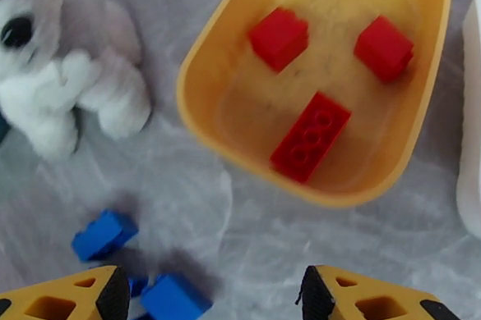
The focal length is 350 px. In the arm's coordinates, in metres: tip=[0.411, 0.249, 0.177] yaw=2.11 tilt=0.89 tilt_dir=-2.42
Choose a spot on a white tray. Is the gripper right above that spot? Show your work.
White tray: at (474, 105)
Going straight down, the gripper lands at: (265, 259)
Error right in the image ~ 0.172 m
Error up in the image ~ 0.091 m
Image right, in the arm's axes = (cos(yaw), sin(yaw)) = (cos(2.11), sin(2.11)) = (-0.513, 0.858)
Image up, in the arm's axes = (-sin(yaw), cos(yaw)) = (-0.858, -0.513)
Move = error right * image right + error up * image up = 0.172 * (-0.513, 0.858) + 0.091 * (-0.858, -0.513) = (-0.166, 0.101) m
Goal = tip + move = (0.411, 0.249) + (-0.166, 0.101) = (0.245, 0.350) m
Length of the move = sqrt((-0.166)**2 + 0.101**2) = 0.194 m
Lined up (within 0.02 m)? 0.194 >= 0.02, so no
